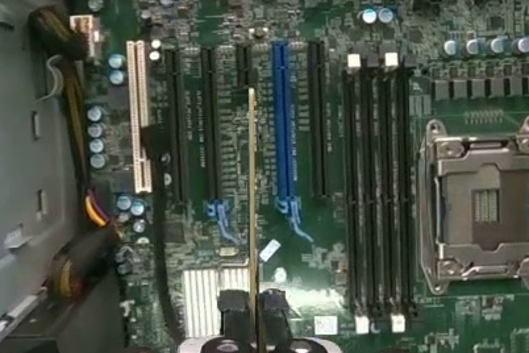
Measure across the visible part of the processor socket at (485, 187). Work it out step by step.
Real size ≈ 8.3 cm
Edge pixels: (483, 136), (489, 279)
Size in the image = sqrt((489 - 483)^2 + (279 - 136)^2) = 143 px
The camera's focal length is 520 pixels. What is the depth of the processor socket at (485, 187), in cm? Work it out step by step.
Depth = focal length * real size / size in the image = 520 * 8.3 / 143 = 30.2 cm
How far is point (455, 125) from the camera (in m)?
0.298
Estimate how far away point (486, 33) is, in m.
0.295
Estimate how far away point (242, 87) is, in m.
0.295
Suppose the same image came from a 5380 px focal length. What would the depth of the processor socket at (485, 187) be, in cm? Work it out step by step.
Depth = focal length * real size / size in the image = 5380 * 8.3 / 143 = 312.3 cm
